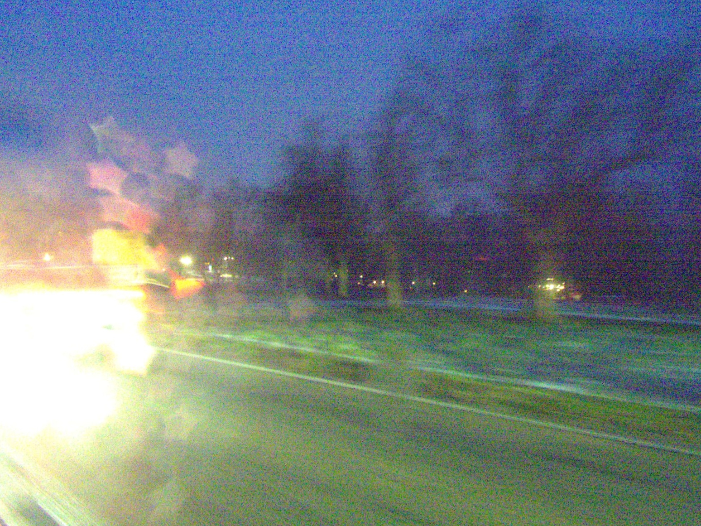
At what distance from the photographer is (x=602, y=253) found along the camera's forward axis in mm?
30134

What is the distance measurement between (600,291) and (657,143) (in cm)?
2109

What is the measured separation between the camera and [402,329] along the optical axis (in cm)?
1143

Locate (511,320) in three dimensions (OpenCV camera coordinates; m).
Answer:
(4.52, 1.59, 13.16)

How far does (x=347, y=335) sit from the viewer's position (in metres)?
10.3

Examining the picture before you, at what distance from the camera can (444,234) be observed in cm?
1506

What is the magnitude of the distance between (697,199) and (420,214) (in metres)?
17.1

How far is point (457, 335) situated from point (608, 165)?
24.4 feet

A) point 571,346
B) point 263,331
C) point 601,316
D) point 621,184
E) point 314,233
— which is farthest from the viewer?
point 314,233

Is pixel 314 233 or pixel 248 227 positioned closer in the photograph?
pixel 314 233

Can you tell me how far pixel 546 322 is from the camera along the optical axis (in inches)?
486

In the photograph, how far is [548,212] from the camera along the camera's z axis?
12786 millimetres

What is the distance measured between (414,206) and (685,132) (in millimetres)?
6876

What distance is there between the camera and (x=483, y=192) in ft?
43.0

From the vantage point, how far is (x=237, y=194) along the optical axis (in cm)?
3950

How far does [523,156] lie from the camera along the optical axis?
12227 mm

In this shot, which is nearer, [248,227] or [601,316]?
[601,316]

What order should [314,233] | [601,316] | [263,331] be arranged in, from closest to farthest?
[263,331] < [601,316] < [314,233]

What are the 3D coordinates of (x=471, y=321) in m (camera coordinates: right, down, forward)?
(3.37, 1.60, 13.00)

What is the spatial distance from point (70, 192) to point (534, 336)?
13.3 metres

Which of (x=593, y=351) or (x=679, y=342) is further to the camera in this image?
(x=679, y=342)

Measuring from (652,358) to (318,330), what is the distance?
6.69 m

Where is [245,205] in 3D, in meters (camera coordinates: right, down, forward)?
(-9.42, -5.00, 39.77)
